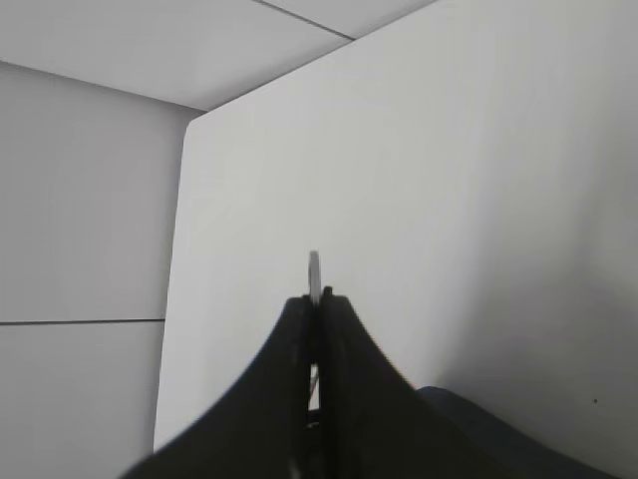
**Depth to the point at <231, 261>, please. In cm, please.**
Along the camera's viewing axis, the point at <231, 261> is 54.7 centimetres out.

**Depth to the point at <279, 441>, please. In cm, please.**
Along the camera's viewing axis, the point at <279, 441> is 6.3 centimetres out.

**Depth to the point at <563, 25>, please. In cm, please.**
Along the camera's viewing axis, the point at <563, 25> is 23.5 centimetres out.

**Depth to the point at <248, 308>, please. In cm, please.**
Along the camera's viewing axis, the point at <248, 308> is 49.8 centimetres out.

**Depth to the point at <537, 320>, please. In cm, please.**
Along the camera's viewing axis, the point at <537, 320> is 22.8 centimetres out.

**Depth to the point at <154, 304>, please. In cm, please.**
Along the camera's viewing axis, the point at <154, 304> is 74.0 centimetres out.

